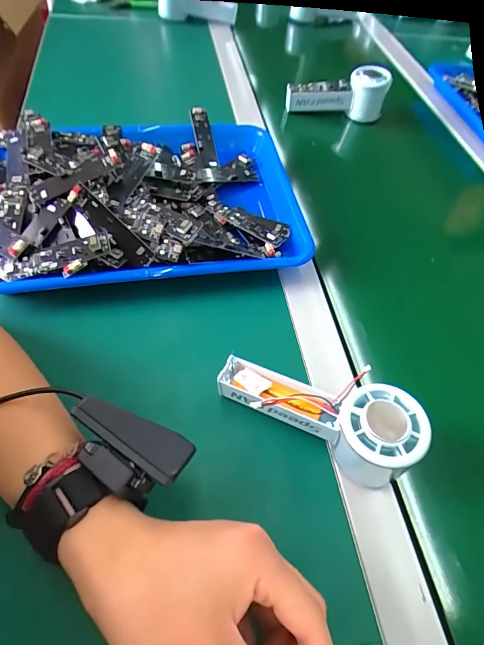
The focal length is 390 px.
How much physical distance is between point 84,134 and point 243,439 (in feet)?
1.230

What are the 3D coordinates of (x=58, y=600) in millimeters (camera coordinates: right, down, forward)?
(-125, 190, 264)

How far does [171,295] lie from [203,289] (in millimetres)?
31

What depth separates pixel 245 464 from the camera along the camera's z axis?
0.293 meters

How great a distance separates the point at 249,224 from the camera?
40.7 centimetres

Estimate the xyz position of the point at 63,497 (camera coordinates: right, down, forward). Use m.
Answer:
(-0.094, 0.093, 0.204)

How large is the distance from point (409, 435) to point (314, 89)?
55.6 centimetres

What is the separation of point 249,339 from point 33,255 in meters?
0.208

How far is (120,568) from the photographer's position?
18.1 cm

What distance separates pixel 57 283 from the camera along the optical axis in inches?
13.30

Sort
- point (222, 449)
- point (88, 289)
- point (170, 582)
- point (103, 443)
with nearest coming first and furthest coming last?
point (170, 582), point (103, 443), point (222, 449), point (88, 289)

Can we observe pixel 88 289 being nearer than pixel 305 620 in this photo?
No

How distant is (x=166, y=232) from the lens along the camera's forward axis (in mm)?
349

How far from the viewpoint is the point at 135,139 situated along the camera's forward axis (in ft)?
1.522

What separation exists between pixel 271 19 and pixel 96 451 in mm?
1155

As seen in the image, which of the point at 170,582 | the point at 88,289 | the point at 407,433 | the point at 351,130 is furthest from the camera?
the point at 351,130

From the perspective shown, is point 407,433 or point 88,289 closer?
point 407,433

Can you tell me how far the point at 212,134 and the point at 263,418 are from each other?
380 millimetres

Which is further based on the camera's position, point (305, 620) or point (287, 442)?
point (287, 442)

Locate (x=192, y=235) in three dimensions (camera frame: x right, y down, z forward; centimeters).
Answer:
(-4.4, -7.8, 34.5)

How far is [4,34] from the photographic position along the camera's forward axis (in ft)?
2.231

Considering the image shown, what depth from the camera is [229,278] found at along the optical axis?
1.224ft

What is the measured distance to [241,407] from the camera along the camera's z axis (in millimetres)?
316
